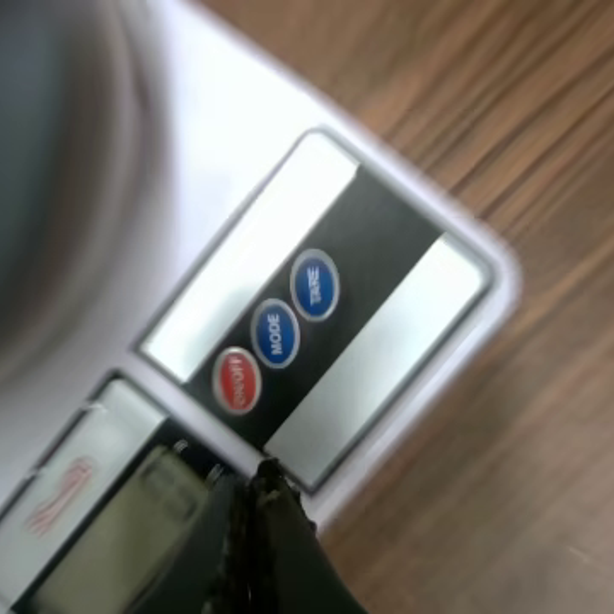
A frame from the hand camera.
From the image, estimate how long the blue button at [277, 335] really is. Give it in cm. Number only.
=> 1.6
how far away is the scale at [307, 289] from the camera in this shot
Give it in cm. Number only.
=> 12.7
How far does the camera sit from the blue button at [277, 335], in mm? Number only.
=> 128
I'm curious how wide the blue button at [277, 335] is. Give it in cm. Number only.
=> 1.1
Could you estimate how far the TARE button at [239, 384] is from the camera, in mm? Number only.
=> 130
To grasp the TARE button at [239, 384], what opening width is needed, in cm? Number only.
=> 1.1
